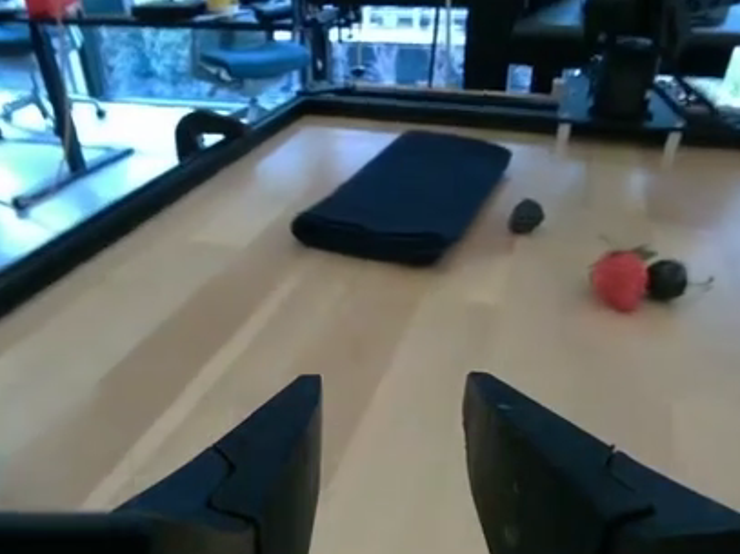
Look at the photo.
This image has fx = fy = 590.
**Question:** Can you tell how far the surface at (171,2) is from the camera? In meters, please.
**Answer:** 2.012 meters

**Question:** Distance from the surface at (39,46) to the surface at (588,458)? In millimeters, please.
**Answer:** 2879 millimeters

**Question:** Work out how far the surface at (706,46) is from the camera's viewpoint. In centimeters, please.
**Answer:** 79.6 centimeters

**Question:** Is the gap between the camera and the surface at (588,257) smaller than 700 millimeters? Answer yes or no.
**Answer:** yes

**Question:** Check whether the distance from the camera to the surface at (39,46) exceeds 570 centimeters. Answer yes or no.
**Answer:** no

